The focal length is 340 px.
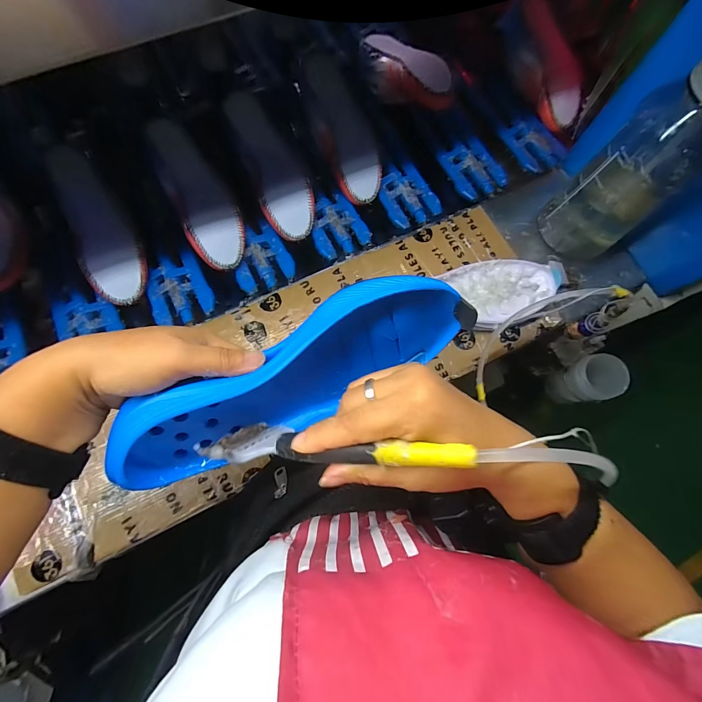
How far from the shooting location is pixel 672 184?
1.518 ft

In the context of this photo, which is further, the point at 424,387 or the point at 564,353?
the point at 564,353

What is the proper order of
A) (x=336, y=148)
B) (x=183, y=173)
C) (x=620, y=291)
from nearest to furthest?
(x=620, y=291)
(x=183, y=173)
(x=336, y=148)

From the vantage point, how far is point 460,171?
636 mm

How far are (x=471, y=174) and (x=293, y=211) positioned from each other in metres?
0.335

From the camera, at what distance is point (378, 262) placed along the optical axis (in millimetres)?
529

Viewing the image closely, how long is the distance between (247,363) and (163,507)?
32.7cm

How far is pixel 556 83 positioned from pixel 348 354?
76.1 centimetres

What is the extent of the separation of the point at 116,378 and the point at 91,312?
0.441 metres

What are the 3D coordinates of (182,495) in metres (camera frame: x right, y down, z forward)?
(-0.216, 0.185, 0.438)

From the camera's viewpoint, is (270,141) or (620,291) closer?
(620,291)

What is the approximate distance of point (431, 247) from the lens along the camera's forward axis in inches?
21.50

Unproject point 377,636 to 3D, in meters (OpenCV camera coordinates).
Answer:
(0.012, 0.133, 0.159)

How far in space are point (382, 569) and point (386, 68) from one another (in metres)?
0.733

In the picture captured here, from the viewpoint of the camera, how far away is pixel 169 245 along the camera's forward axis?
583 mm

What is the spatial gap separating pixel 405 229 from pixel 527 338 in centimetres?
27.1

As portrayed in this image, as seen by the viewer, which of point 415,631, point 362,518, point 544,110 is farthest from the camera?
point 544,110

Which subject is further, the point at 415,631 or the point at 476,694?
the point at 415,631

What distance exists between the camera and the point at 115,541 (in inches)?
16.67

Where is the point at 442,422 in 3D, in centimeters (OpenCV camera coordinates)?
(4.6, 3.6, 17.3)

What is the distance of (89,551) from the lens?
41.7cm

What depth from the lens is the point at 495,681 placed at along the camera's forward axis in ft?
0.464

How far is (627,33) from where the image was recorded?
48.3 centimetres
